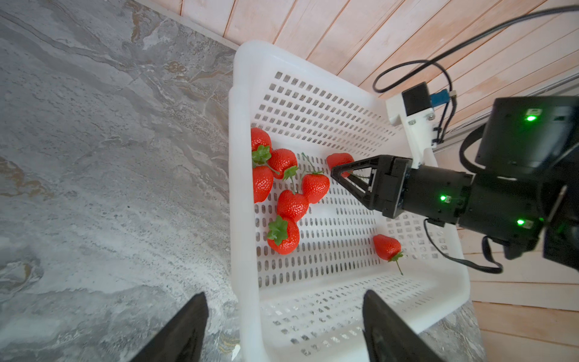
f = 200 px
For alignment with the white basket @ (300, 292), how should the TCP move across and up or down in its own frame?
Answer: 20 millimeters right, 141 millimeters down
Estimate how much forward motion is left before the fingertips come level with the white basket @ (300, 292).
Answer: 110 millimeters
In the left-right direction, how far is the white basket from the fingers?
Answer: 20 millimeters right
